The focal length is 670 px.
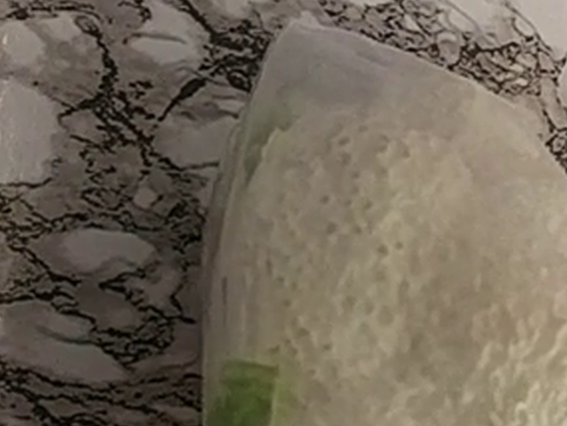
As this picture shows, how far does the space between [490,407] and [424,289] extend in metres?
0.017

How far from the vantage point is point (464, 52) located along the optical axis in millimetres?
216

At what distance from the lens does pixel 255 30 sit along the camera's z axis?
6.48 inches

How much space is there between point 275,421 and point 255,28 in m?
0.113

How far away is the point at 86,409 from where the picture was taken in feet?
0.428

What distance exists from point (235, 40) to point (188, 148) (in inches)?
1.21

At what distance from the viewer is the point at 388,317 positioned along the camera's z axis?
7.9 centimetres

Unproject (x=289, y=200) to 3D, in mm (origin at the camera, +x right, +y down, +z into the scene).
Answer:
(1, -2, 88)

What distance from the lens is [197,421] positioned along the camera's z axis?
0.477 ft

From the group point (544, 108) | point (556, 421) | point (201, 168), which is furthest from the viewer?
point (544, 108)

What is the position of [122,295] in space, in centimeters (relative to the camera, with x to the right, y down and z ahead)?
(-3.4, 1.7, 13.8)

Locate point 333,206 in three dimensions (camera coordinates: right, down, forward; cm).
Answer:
(0.6, -0.1, 8.5)

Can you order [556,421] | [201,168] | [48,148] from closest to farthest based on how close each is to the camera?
1. [556,421]
2. [48,148]
3. [201,168]

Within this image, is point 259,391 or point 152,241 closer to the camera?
point 259,391

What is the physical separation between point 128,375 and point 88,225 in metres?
0.032

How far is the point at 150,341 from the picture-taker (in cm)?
14.1

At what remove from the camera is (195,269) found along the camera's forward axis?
0.491ft

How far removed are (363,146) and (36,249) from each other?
0.073 m

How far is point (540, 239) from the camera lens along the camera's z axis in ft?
0.278

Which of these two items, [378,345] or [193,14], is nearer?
[378,345]

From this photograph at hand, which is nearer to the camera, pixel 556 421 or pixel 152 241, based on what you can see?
pixel 556 421

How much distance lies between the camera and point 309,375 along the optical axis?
7.8 cm

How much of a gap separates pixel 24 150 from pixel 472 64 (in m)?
0.152
